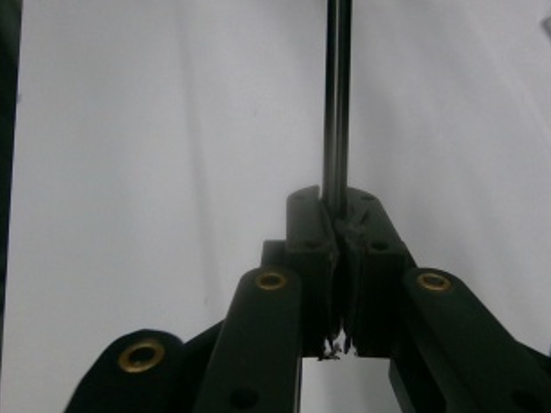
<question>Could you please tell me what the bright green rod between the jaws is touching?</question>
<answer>The rod is actually dark, shiny metal rather than bright green, and it is touching the gripper's jaws.</answer>
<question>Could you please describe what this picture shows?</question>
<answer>A dark robotic gripper is holding a thin, shiny metal rod upright in the view, above a plain pale surface.</answer>
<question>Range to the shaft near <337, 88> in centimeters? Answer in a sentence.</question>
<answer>The shaft near <337, 88> is at a depth of 10.1 centimetres.</answer>
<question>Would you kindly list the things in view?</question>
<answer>Gripper, metal rod, pale surface</answer>
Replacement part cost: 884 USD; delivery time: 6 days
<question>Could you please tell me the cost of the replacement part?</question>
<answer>884 USD</answer>
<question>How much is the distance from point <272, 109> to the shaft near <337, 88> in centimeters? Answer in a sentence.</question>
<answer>The estimated distance from the shaft near <337, 88> to point <272, 109> is 11.7 centimetres.</answer>
